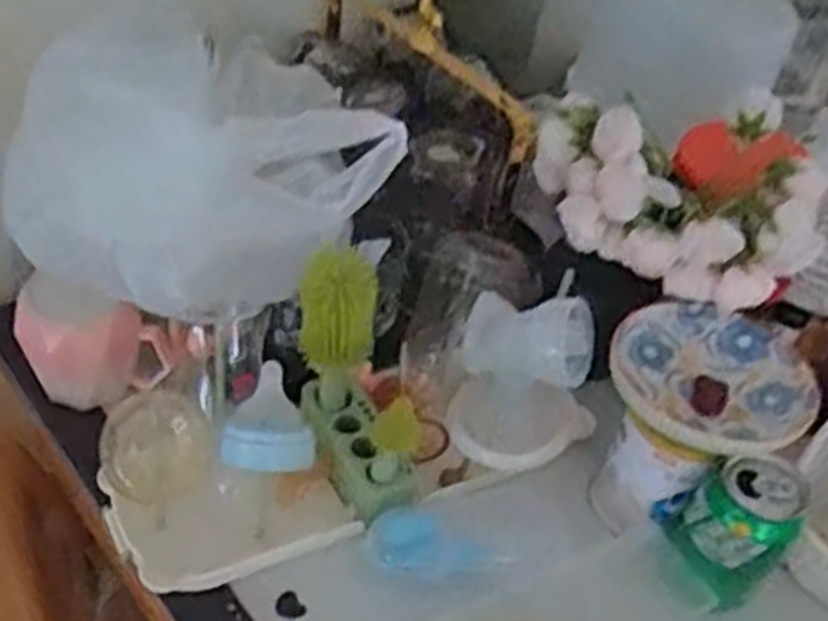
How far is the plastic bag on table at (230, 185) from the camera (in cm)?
67.3
